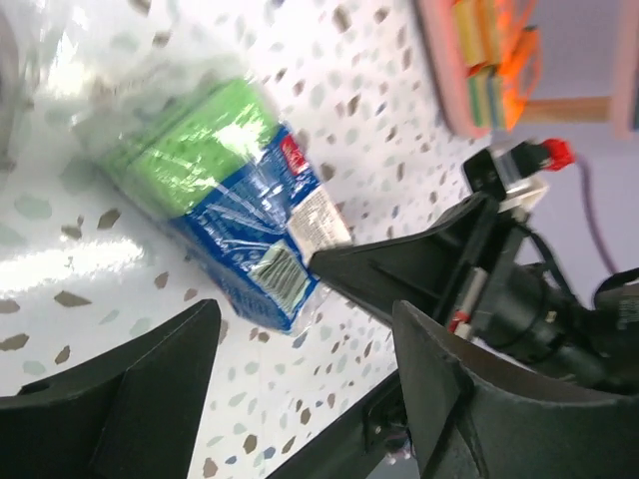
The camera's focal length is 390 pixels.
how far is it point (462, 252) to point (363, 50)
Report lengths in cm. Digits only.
22.4
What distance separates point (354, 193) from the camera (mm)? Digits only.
385
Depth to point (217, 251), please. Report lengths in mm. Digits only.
190
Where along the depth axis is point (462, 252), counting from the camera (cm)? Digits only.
23.3
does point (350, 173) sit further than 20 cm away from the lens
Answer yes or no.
Yes
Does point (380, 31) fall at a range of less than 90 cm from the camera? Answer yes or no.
Yes
